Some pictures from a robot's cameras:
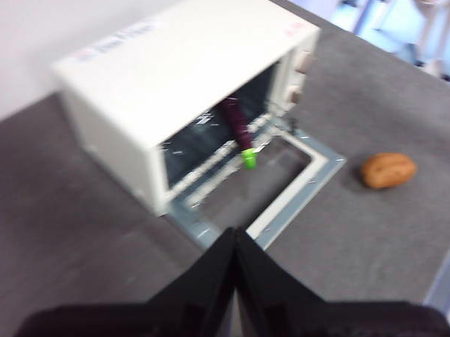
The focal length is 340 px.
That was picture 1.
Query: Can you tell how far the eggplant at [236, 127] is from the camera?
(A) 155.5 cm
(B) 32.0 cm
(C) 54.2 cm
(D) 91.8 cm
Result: (C)
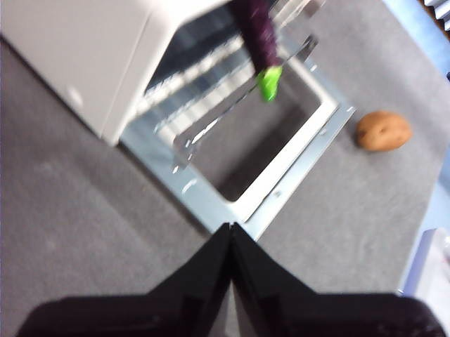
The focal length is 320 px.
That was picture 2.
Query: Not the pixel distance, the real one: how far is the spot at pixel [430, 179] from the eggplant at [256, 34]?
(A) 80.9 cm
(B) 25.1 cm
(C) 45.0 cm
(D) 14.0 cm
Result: (C)
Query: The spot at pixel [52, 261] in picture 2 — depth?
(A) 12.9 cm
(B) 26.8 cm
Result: (B)
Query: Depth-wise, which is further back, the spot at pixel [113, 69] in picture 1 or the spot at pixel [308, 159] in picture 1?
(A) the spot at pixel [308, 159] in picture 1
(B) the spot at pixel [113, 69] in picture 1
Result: (A)
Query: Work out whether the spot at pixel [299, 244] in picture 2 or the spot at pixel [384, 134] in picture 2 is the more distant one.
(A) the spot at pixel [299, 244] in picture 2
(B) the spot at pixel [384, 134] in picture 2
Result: (B)
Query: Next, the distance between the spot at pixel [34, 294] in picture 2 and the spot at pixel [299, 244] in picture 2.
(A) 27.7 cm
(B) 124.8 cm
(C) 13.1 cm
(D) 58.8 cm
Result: (A)
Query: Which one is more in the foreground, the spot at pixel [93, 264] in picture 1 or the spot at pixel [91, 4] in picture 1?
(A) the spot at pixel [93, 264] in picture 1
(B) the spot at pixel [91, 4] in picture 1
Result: (A)
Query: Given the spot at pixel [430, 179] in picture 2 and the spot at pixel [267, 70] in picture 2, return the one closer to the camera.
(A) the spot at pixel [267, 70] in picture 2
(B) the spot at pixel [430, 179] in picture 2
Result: (A)
